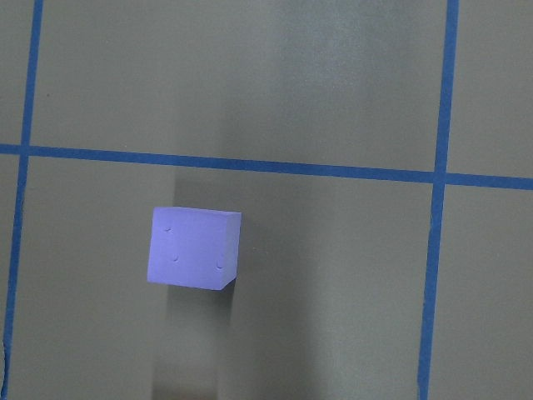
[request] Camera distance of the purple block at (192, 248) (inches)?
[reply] 11.9 inches
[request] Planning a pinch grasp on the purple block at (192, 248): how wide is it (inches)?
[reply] 3.0 inches
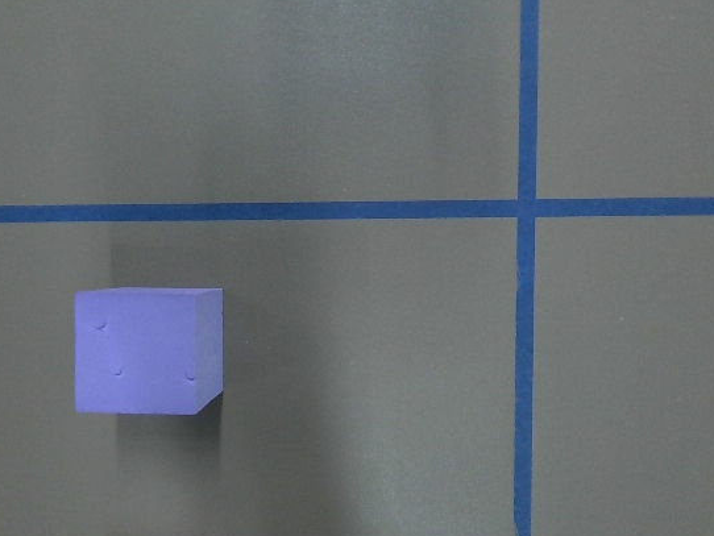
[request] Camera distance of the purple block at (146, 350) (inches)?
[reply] 11.7 inches
